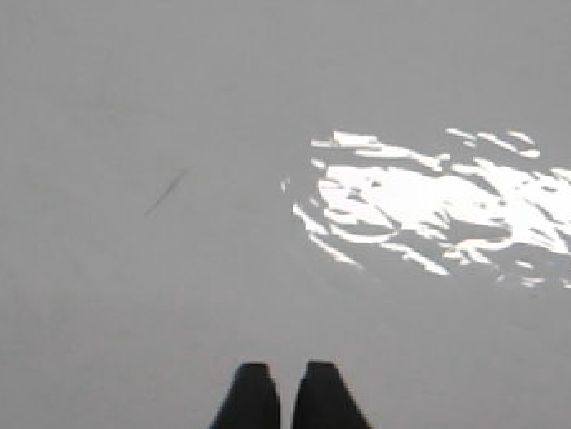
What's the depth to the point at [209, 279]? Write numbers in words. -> eight inches
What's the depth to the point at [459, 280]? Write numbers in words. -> eight inches
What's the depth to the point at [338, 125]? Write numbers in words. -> nine inches
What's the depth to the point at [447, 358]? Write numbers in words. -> eight inches
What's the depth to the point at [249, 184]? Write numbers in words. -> nine inches
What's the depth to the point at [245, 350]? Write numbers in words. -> eight inches
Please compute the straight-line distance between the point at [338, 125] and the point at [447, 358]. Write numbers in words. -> three inches
